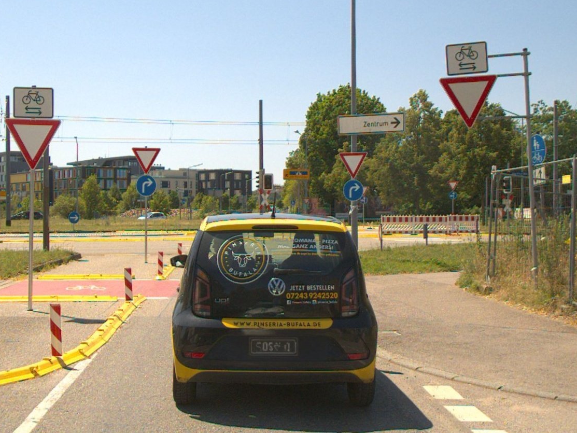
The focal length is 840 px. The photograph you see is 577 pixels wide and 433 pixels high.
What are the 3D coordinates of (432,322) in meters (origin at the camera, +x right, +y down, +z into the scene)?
(1.83, 1.29, 10.81)

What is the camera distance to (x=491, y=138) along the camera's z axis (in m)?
80.4

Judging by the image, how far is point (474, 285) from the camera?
48.6 feet

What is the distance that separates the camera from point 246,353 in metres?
5.82

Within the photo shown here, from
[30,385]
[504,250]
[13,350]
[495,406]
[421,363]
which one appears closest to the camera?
[495,406]

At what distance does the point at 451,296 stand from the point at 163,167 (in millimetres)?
12595

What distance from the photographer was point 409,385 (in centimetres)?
752

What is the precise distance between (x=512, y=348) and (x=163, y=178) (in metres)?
16.6

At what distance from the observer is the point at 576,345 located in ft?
29.8

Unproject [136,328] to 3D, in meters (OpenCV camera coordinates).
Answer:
(-1.99, 1.39, 10.81)

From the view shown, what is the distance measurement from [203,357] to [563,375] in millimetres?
3669

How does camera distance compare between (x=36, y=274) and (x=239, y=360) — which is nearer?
(x=239, y=360)

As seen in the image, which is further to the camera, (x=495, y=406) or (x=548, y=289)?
(x=548, y=289)

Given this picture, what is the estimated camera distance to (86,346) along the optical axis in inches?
348

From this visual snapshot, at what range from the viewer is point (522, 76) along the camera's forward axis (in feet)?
42.6

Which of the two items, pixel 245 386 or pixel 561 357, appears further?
pixel 561 357

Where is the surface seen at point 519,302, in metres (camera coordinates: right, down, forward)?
(3.34, 1.18, 12.39)

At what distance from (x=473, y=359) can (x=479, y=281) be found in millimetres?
6203

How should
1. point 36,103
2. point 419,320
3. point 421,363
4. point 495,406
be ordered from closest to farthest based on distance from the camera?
point 495,406
point 421,363
point 419,320
point 36,103

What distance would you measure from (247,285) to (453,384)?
8.11 feet

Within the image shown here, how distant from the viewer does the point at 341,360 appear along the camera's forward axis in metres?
6.13

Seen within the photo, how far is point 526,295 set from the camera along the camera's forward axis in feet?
40.0

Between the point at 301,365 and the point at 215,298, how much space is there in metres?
0.77
